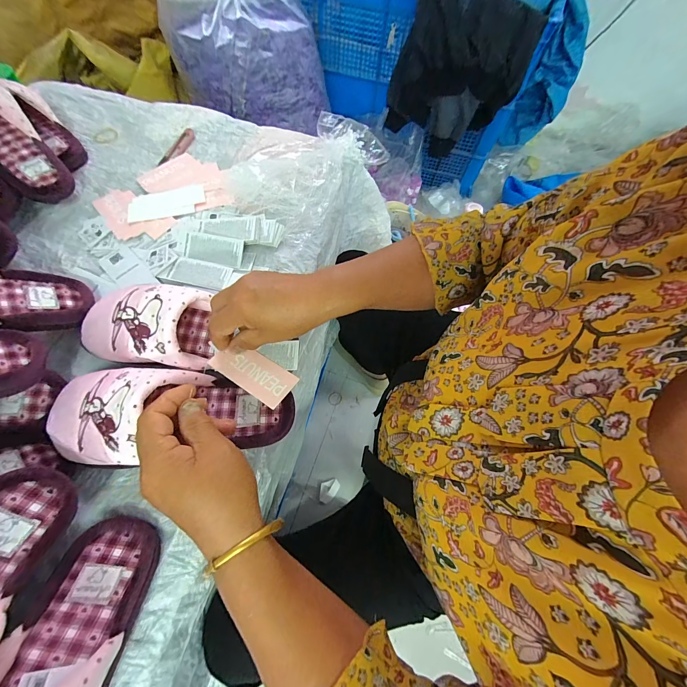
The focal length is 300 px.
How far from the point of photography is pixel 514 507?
174mm

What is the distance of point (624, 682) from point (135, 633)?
1.129 feet

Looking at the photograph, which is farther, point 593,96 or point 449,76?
point 593,96

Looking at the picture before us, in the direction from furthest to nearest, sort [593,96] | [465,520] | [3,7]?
[593,96], [3,7], [465,520]

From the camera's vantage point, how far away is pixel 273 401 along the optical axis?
1.048 ft

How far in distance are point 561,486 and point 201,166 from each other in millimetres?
610

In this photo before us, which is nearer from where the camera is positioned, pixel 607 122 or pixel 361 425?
pixel 361 425

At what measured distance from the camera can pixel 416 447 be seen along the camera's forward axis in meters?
0.271

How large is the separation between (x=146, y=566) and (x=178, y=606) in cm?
5.0

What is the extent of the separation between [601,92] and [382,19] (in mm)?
1062

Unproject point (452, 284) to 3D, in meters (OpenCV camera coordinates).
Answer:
(0.114, -0.061, 0.319)

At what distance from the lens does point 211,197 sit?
47.5 cm

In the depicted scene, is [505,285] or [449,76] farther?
[449,76]

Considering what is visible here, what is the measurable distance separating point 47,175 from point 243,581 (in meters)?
0.582

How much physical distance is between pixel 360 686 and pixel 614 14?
191.6 cm

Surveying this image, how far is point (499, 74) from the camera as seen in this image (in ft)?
2.932

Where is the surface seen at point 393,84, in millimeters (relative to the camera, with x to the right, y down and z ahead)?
(143, -750, 882)

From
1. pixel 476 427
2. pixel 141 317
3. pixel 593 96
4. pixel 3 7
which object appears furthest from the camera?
pixel 593 96

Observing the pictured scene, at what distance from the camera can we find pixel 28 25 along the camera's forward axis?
0.852 metres

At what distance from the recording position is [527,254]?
0.727ft

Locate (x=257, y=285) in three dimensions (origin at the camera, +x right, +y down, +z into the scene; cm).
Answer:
(-8.1, -5.5, 29.0)

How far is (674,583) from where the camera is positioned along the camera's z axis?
113 millimetres

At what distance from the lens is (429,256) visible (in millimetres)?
309
